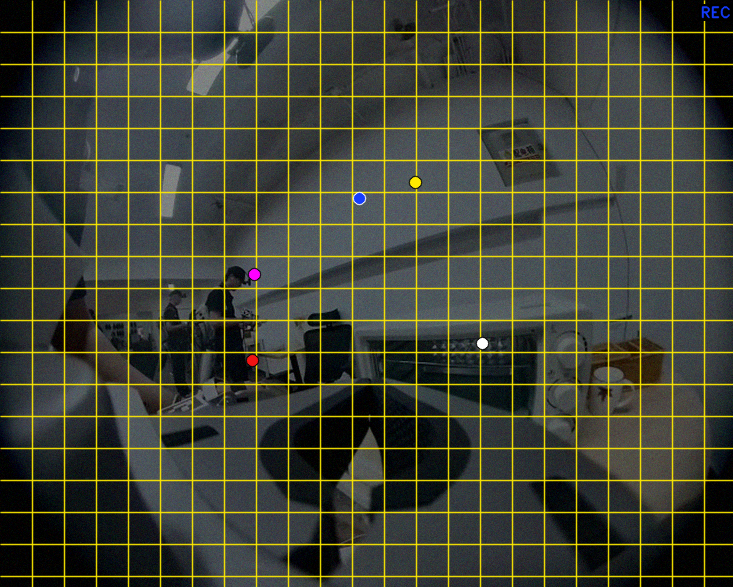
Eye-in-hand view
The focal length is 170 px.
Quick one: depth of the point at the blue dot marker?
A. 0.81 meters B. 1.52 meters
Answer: B. 1.52 meters
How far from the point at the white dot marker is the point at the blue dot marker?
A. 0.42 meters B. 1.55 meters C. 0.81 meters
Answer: B. 1.55 meters
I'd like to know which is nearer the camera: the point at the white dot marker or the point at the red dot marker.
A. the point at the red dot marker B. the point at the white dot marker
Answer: B. the point at the white dot marker
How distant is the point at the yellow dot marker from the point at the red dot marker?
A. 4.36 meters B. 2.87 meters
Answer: A. 4.36 meters
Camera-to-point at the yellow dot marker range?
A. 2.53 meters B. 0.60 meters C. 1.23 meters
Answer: C. 1.23 meters
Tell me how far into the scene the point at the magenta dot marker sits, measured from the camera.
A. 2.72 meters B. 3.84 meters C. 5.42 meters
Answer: A. 2.72 meters
